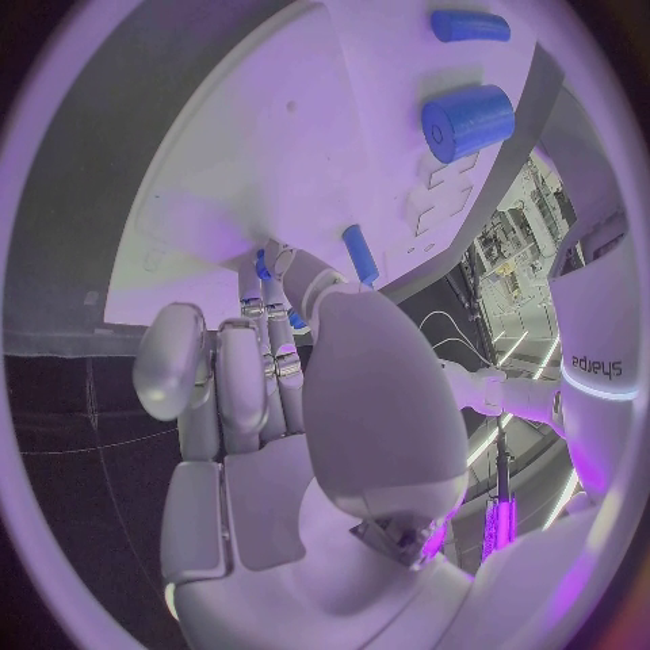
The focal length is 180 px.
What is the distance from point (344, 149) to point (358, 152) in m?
0.010

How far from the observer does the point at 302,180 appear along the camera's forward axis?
102 mm

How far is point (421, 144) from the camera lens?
94 millimetres

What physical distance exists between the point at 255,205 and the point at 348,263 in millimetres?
138

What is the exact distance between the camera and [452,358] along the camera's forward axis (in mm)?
648

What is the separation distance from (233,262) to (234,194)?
0.184ft

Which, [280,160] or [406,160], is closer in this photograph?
[280,160]

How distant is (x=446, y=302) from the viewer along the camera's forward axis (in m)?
0.676

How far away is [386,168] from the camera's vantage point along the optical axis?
4.40 inches

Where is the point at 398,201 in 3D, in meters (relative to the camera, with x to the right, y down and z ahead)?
(0.076, -0.093, 0.148)

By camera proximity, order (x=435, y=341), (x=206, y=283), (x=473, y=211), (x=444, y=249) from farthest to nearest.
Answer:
(x=435, y=341), (x=444, y=249), (x=473, y=211), (x=206, y=283)

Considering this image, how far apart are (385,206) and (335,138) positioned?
85mm

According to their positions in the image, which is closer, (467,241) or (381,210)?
(381,210)

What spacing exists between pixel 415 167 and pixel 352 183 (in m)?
0.057

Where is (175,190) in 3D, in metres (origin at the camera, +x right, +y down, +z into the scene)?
(-0.075, -0.056, 0.068)

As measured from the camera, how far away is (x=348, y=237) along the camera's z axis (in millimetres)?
142

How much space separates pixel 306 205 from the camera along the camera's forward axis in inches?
4.76

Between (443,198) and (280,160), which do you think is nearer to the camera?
(280,160)

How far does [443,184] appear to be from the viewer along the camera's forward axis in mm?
122

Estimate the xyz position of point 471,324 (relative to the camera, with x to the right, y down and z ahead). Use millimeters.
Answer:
(667, -1, 631)

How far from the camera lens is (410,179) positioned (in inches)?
5.01

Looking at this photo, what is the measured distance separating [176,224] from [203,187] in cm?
2.8

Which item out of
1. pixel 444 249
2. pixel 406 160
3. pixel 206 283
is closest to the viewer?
pixel 406 160
